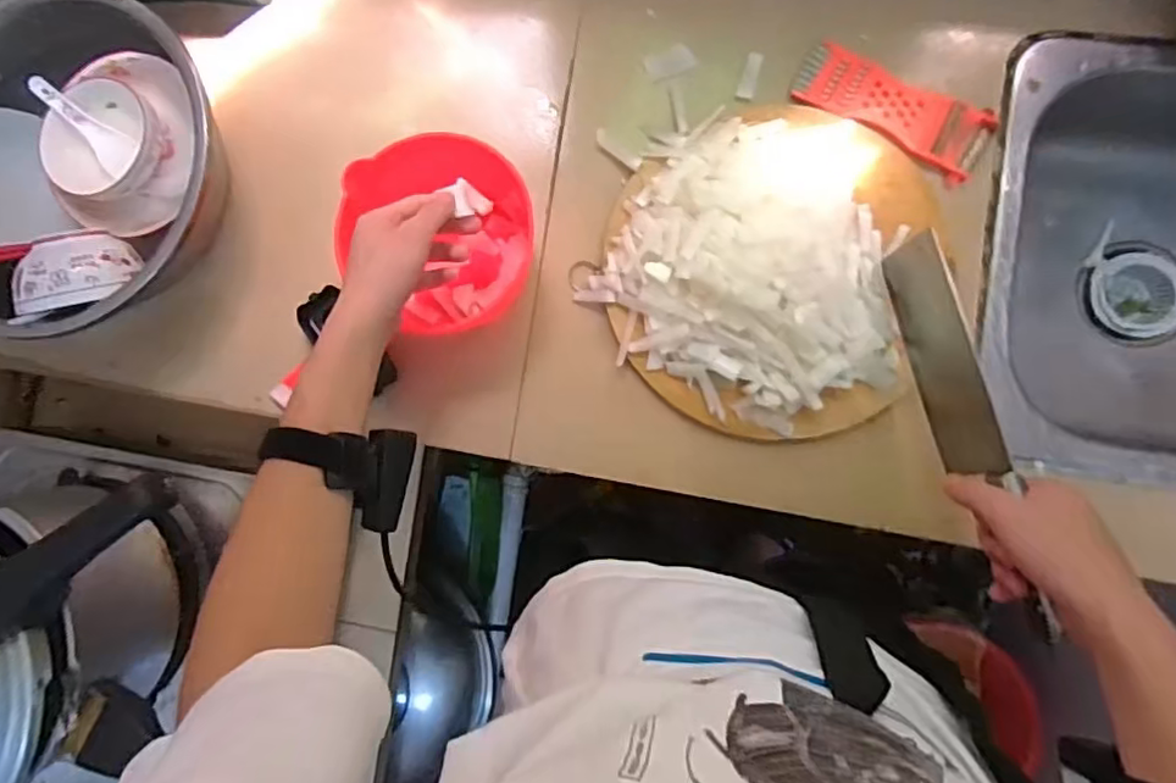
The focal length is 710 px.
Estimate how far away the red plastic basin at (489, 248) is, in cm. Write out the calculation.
Edges: (433, 132), (433, 337)
Actual size ≈ 18.1 cm
Apparent size = 337 - 132 = 205 px
Distance from the camera = focal length · actual size / apparent size = 710 · 18.1 / 205 = 62.7 cm
